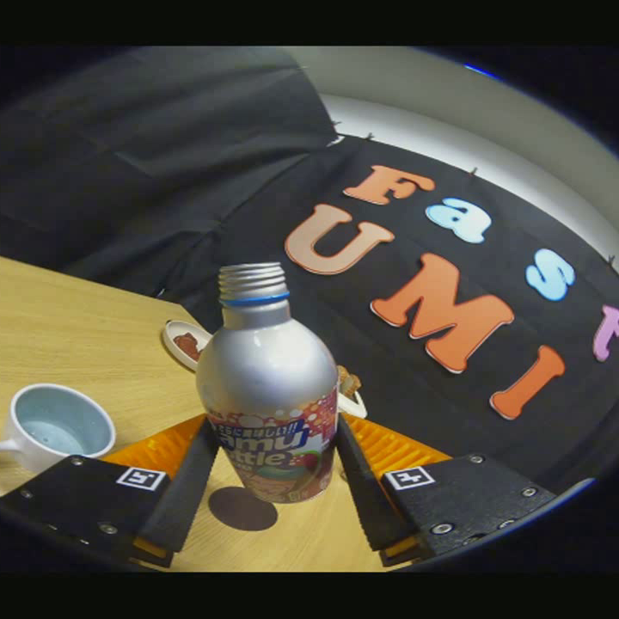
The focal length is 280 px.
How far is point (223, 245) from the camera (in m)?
0.95
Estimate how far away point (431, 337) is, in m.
0.70
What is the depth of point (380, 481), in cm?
7.3
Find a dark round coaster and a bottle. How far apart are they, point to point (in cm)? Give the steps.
Dark round coaster: pixel (241, 510), depth ≈ 29.5 cm
Bottle: pixel (267, 372), depth ≈ 10.1 cm
Difference in the image plane ≈ 27.3 cm
Depth difference = 29.5 - 10.1 = 19.4 cm
Distance = sqrt(difference in the image plane^2 + depth difference^2) = sqrt(27.3^2 + 19.4^2) = 33.5 cm
